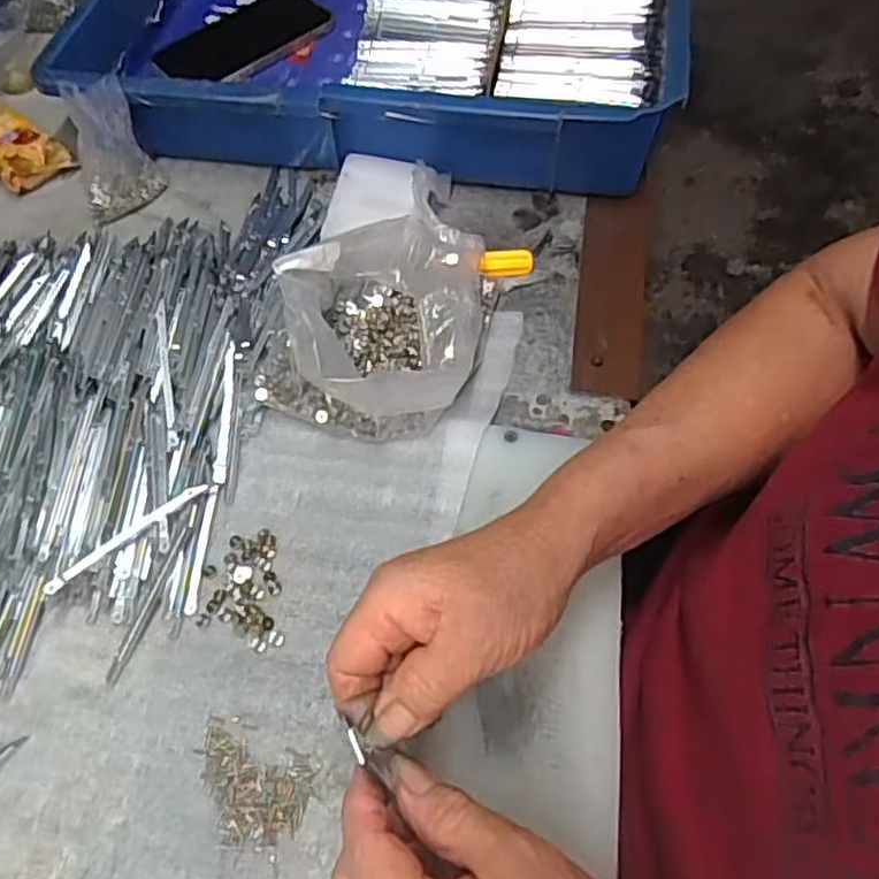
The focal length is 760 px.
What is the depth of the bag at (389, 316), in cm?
43.5
